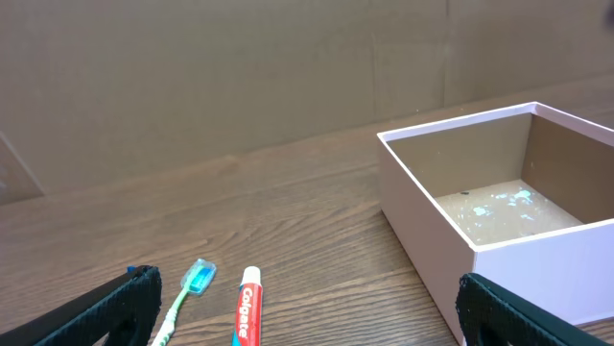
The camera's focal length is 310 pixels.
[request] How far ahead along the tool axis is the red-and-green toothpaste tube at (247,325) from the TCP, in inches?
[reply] 4.2 inches
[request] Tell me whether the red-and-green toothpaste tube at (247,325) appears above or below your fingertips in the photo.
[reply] below
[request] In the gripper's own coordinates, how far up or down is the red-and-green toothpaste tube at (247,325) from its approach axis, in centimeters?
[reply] down: 15.6 centimeters
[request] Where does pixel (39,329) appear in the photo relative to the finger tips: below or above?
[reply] below
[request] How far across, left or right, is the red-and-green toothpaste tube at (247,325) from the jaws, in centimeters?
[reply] left: 5.1 centimeters
